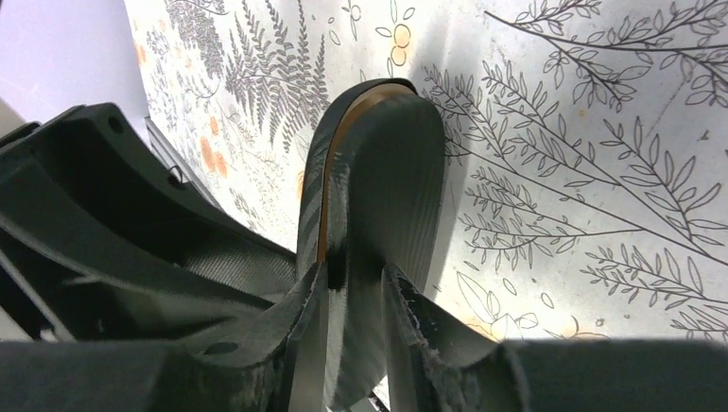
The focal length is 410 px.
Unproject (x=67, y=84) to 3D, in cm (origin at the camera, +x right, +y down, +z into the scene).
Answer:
(-41.4, -17.0, 56.6)

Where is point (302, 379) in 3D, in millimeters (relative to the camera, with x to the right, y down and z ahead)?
(-11, 31, 72)

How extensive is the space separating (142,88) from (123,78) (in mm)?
29

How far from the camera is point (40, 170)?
0.408 feet

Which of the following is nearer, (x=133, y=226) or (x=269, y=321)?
(x=269, y=321)

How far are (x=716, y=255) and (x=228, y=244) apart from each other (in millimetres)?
167

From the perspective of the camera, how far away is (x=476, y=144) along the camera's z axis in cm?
15.3

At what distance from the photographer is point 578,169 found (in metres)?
0.12

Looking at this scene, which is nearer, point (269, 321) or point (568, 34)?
point (269, 321)

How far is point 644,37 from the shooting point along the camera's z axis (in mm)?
103

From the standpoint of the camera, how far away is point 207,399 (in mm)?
39

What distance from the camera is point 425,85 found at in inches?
6.46

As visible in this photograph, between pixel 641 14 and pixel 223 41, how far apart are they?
0.28 metres

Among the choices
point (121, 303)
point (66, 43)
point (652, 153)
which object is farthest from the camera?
point (66, 43)

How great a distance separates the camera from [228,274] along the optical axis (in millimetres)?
186

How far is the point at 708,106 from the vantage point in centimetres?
9.6

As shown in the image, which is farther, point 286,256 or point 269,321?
point 286,256

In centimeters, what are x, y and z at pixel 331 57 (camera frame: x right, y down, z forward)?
(-1.7, -7.5, 20.9)

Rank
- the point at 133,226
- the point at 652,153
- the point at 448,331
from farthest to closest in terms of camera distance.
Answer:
the point at 133,226
the point at 652,153
the point at 448,331

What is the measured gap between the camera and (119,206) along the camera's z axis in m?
0.17

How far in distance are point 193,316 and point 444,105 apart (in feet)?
0.40

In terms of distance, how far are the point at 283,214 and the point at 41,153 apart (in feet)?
0.61

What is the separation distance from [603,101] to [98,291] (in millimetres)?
169
